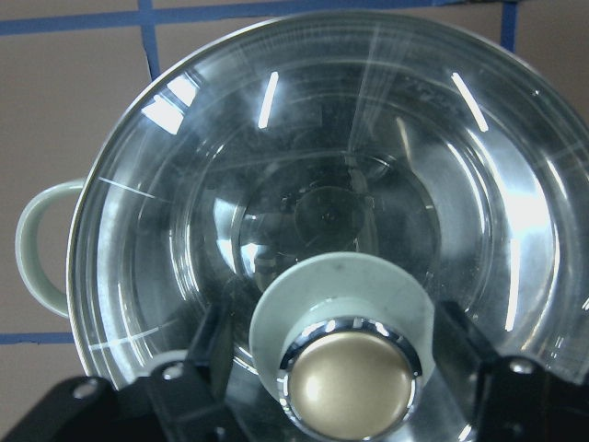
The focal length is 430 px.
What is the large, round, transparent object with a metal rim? A glass lid
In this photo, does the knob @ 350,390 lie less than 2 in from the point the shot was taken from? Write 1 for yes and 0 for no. 0
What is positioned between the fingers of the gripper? The lid's knob
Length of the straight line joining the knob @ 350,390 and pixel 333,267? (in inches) 1.6 in
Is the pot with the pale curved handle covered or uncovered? Covered
